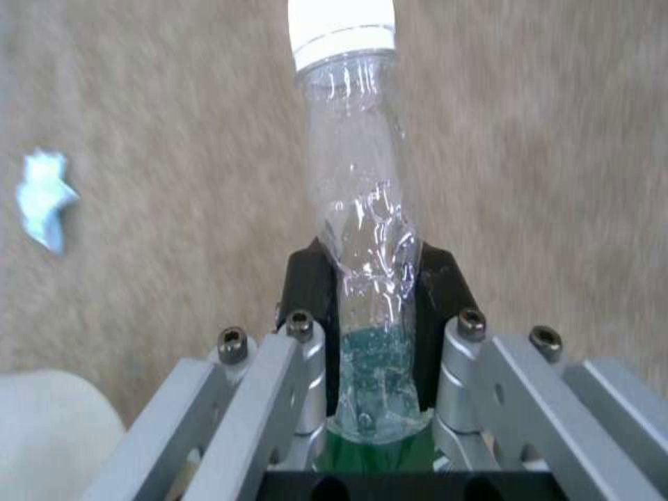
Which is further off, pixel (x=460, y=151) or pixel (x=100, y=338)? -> Pixel (x=100, y=338).
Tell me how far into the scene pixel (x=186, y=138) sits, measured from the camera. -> Roughly 0.494m.
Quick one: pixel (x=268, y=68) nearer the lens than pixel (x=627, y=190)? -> Nope.
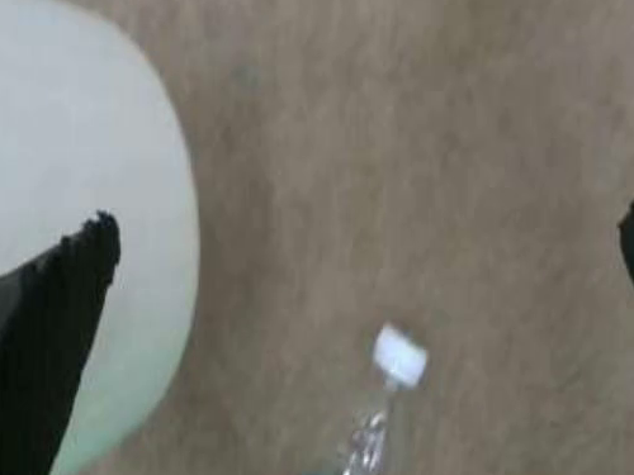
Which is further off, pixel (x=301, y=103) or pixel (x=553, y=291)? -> Pixel (x=301, y=103).
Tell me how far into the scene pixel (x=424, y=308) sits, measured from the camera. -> Roughly 0.414m.
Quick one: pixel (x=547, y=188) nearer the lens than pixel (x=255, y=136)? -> Yep.
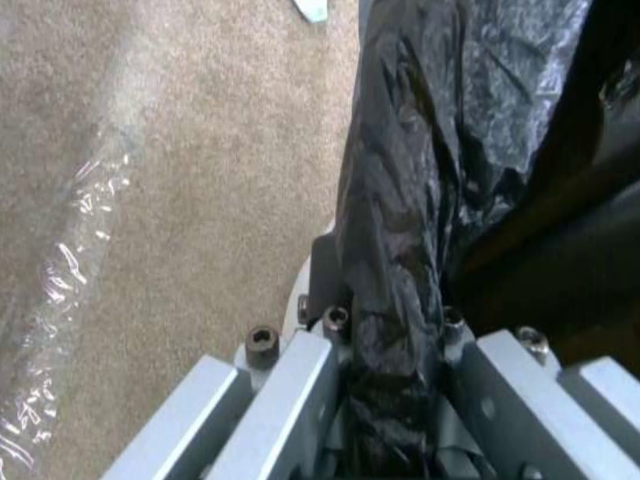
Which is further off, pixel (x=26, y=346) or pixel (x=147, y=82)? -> Pixel (x=147, y=82).
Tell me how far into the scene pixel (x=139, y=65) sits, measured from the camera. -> Roughly 0.358m.
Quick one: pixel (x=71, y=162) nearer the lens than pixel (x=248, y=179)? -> Yep.
